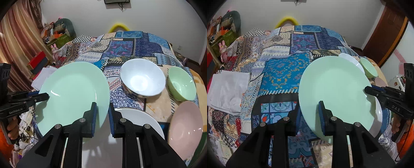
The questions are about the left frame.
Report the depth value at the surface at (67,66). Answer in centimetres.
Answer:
17.7 cm
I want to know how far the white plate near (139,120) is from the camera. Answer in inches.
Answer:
6.1 in
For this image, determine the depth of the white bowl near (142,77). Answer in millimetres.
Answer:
251 mm
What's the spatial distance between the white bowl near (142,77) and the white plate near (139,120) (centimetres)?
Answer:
15.4 cm
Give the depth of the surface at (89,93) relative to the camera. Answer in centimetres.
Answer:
14.1 cm
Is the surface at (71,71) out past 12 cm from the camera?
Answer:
Yes
